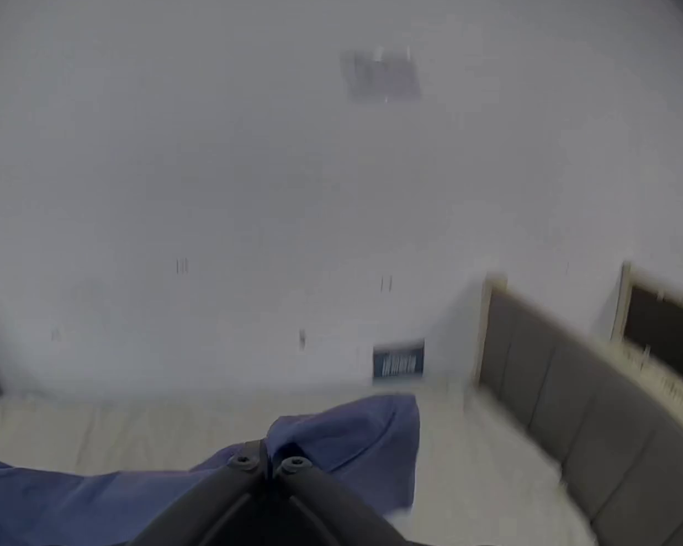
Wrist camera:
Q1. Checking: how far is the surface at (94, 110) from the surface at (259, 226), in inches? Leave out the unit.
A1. 27.1

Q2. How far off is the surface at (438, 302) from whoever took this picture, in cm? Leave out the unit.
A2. 98.9

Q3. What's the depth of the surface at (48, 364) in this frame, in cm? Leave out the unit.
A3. 85.7

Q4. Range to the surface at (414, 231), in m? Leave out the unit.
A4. 0.931

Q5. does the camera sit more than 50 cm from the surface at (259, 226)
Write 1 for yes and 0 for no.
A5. 1

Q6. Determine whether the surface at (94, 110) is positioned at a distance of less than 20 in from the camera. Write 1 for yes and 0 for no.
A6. 0

